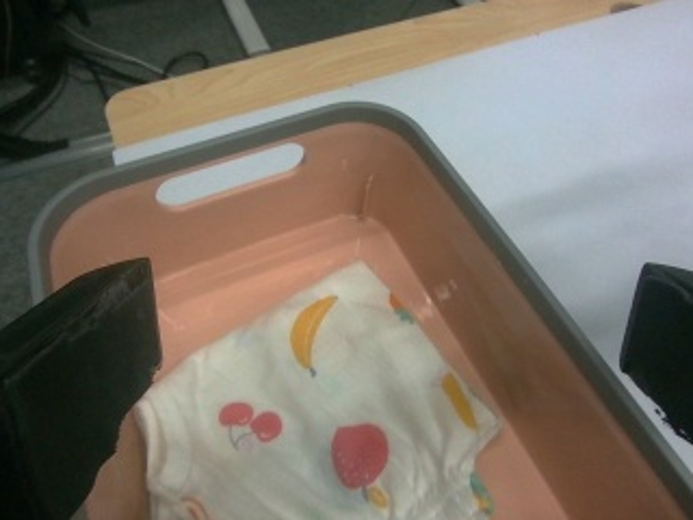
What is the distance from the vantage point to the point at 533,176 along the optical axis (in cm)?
35.2

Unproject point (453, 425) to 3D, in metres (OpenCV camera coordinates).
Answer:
(0.051, 0.079, 0.222)

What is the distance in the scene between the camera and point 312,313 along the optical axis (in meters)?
0.26

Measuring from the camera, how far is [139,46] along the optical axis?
146.0cm

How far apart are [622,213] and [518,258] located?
180 mm

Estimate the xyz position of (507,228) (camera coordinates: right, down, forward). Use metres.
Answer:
(0.112, -0.022, 0.325)

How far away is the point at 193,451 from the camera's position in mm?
209

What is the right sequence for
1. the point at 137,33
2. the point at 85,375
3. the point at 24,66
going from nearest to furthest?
the point at 85,375 < the point at 24,66 < the point at 137,33

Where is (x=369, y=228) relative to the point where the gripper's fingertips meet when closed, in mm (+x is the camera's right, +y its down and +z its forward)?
(5, -23, 205)

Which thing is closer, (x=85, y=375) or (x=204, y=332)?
(x=85, y=375)

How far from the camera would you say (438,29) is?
19.27 inches

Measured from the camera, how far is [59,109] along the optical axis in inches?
51.49

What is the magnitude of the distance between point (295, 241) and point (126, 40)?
1503 mm

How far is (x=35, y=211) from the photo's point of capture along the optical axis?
1113mm

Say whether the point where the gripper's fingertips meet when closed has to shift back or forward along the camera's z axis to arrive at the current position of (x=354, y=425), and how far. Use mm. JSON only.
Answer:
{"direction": "forward", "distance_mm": 115}

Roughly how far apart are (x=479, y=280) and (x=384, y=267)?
0.270ft

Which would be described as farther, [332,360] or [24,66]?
[24,66]

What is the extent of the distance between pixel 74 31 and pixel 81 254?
1639 millimetres

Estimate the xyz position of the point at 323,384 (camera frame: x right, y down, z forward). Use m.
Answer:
(-0.012, 0.064, 0.240)

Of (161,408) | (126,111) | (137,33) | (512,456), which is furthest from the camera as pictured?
(137,33)

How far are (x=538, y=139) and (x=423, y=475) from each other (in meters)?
0.28

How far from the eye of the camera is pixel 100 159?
1205mm

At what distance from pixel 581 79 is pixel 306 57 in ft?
0.83

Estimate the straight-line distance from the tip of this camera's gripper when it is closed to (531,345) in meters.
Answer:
0.13

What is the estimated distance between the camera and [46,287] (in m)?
0.20

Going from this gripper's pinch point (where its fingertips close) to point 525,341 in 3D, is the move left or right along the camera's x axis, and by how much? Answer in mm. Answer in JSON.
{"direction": "right", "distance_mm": 71}

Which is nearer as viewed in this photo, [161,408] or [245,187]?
[161,408]
